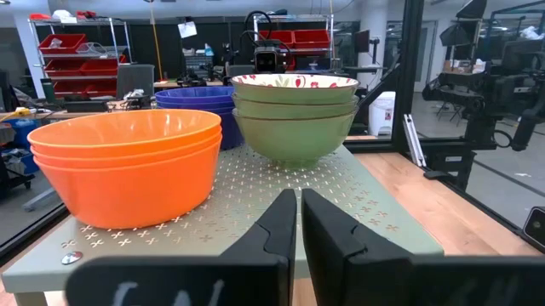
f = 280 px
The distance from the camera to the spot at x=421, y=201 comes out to 1.7 feet.
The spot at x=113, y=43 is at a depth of 13.8 feet.
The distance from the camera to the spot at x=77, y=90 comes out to 12.9 feet.
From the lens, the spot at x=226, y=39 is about 14.9 feet away.
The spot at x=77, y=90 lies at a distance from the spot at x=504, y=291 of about 16.3 feet.
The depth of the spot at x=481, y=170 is 9.1 feet.
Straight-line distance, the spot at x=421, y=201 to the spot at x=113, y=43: 16.3 feet.
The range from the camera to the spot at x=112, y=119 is 0.7 feet.
